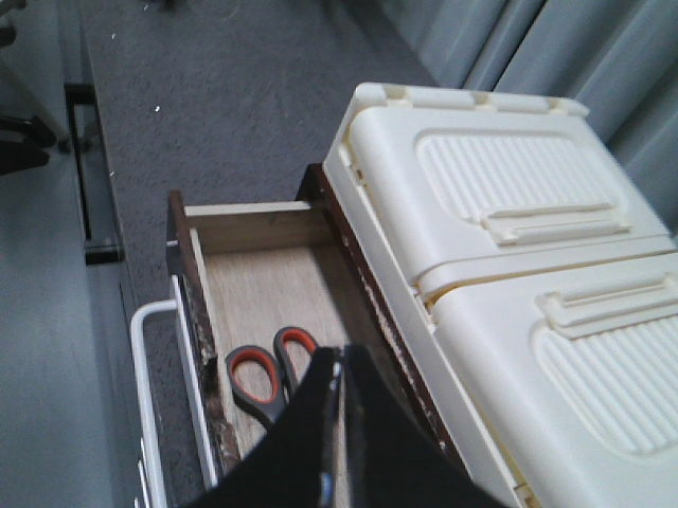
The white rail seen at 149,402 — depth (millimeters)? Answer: Approximately 303 millimeters.
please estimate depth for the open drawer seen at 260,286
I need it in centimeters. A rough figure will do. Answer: Approximately 43 centimeters.
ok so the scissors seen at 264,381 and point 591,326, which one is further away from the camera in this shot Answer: The scissors seen at 264,381.
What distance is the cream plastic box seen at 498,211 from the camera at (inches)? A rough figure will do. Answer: Approximately 14 inches.
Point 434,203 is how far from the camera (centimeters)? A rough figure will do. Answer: Approximately 33 centimeters.
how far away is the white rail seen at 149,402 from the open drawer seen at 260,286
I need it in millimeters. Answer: Approximately 143 millimeters.
